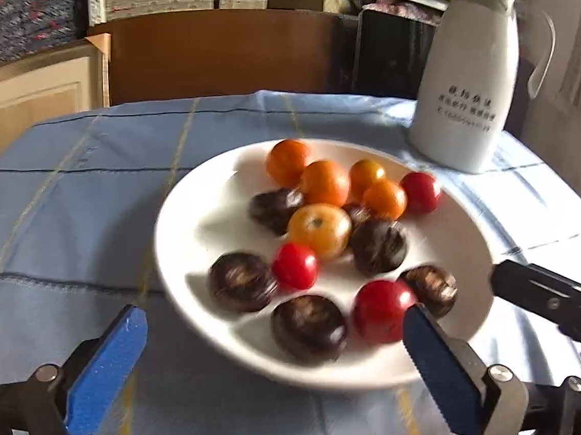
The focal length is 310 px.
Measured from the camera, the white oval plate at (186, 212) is 24 cm away.
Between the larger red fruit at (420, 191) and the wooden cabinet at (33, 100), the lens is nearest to the larger red fruit.
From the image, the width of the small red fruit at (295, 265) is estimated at 3 cm.
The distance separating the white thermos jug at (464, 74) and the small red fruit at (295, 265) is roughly 34 cm.
